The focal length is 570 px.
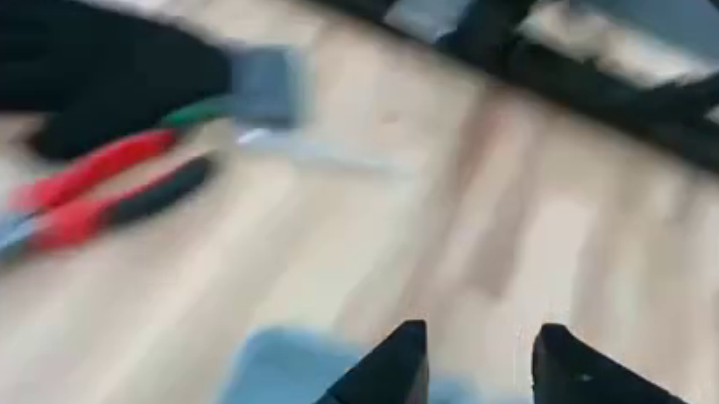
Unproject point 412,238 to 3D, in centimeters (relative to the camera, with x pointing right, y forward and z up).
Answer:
(3.6, 38.3, -2.5)

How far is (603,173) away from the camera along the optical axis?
0.457 m

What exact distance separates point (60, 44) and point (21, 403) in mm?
240

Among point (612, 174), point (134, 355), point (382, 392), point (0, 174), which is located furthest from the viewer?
point (612, 174)

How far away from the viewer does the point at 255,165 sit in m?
0.405

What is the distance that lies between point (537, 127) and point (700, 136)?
5.92 inches

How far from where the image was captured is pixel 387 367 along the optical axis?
0.261ft

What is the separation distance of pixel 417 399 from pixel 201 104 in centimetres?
36.8

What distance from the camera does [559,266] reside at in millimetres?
384

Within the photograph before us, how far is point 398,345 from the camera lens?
0.089m

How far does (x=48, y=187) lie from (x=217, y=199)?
0.091 meters

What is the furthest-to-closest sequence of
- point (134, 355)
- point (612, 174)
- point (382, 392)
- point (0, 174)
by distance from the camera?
point (612, 174) → point (0, 174) → point (134, 355) → point (382, 392)

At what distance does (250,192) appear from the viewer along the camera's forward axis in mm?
389

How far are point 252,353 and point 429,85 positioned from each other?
0.291 metres

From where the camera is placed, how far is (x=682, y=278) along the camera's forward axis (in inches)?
15.46

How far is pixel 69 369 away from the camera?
297 mm

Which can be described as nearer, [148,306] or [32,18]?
[148,306]

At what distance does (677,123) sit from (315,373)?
15.40 inches

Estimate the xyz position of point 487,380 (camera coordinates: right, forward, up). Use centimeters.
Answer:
(7.5, 32.0, -10.4)

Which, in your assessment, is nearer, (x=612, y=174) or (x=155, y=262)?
(x=155, y=262)

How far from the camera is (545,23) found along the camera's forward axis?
0.591 meters

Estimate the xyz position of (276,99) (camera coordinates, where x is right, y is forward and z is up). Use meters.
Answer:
(-0.058, 0.433, 0.074)

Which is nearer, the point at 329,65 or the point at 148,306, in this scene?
the point at 148,306
